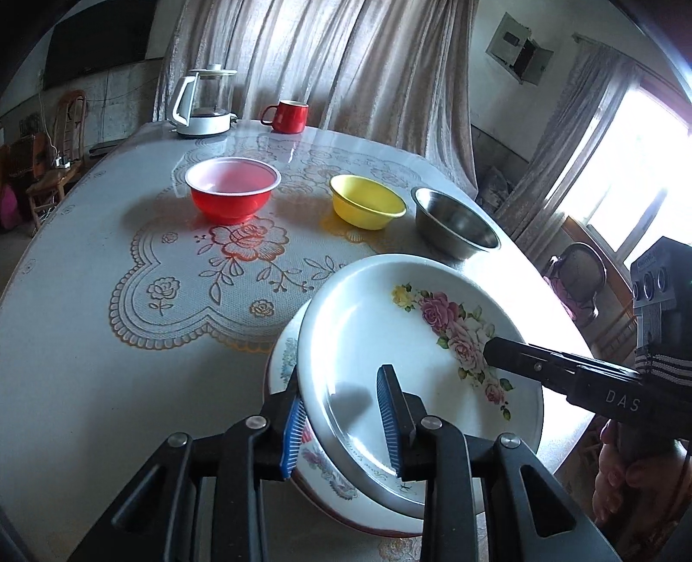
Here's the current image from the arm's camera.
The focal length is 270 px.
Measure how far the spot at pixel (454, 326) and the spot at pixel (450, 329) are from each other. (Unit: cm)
0.4 centimeters
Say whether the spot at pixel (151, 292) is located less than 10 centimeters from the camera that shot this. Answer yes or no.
No
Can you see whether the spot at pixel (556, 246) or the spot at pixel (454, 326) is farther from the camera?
The spot at pixel (556, 246)
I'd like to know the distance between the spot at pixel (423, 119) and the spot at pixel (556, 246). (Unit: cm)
162.5 centimeters
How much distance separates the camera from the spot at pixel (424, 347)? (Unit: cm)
15.8 centimeters
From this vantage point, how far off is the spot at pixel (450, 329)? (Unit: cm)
16.7 centimeters
